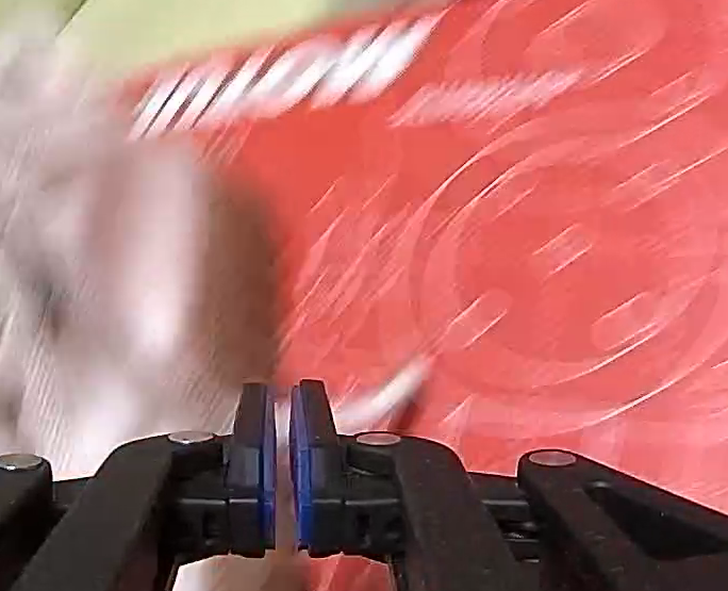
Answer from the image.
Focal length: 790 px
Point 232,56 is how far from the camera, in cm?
around 40.8 centimeters
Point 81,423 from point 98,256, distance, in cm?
around 4.0 centimeters
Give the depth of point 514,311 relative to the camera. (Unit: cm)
around 24.1 centimeters
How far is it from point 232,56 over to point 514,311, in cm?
around 24.2 centimeters
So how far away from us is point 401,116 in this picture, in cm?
around 31.6 centimeters
